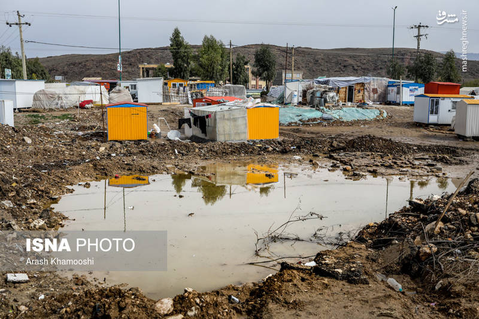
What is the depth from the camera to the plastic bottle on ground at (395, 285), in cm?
632.4
